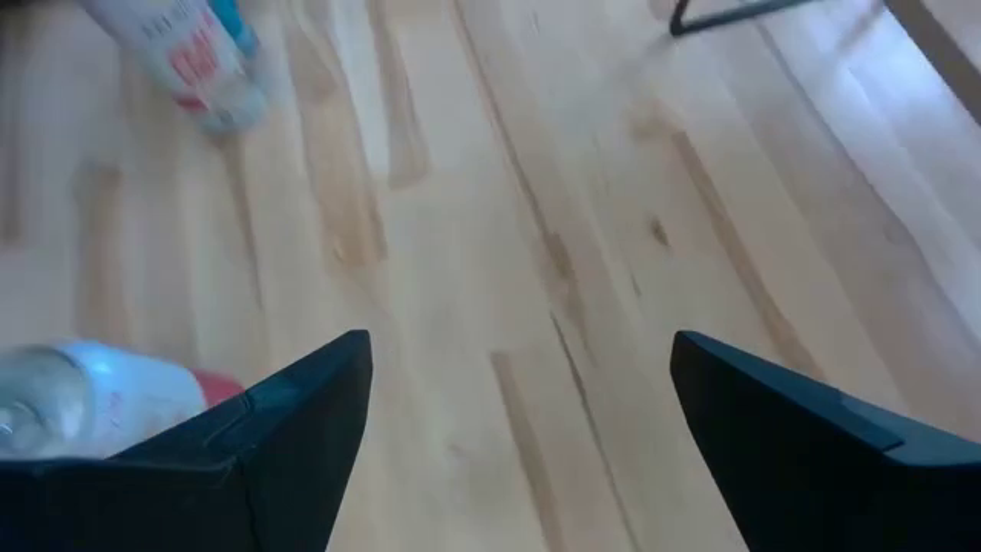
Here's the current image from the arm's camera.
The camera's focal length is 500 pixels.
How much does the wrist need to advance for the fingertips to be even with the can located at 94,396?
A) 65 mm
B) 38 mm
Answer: A)
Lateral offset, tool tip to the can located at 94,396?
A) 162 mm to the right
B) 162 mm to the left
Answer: B)
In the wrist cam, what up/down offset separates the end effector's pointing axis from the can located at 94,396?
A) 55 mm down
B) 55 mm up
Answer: A)
